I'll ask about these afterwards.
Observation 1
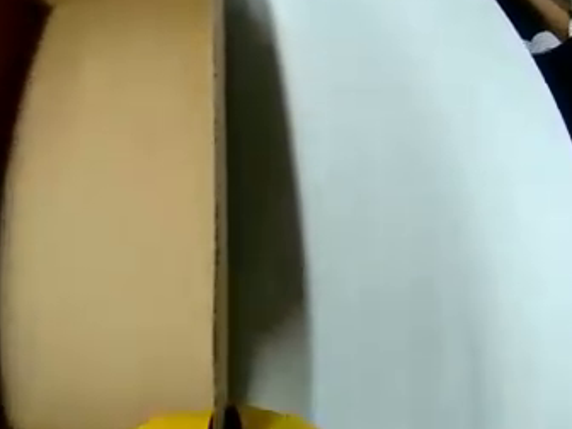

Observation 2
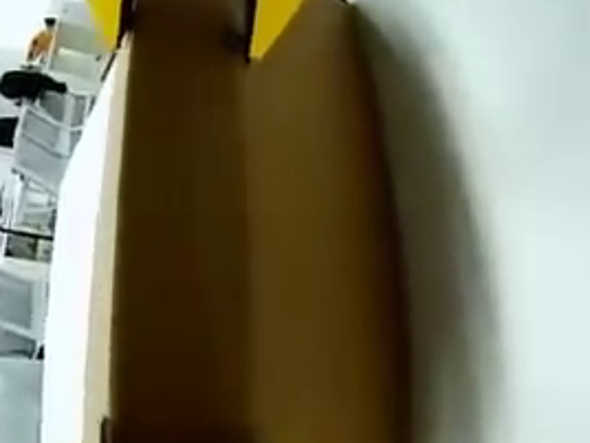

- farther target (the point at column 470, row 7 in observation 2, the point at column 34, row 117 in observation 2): the point at column 34, row 117 in observation 2
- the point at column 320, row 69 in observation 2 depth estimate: 0.211 meters
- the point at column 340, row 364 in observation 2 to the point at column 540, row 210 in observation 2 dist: 0.092 meters
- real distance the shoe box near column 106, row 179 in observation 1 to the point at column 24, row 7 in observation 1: 0.177 meters
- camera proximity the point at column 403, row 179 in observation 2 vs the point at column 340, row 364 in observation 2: the point at column 340, row 364 in observation 2
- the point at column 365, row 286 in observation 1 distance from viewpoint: 0.163 meters
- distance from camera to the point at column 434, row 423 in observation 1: 0.146 meters
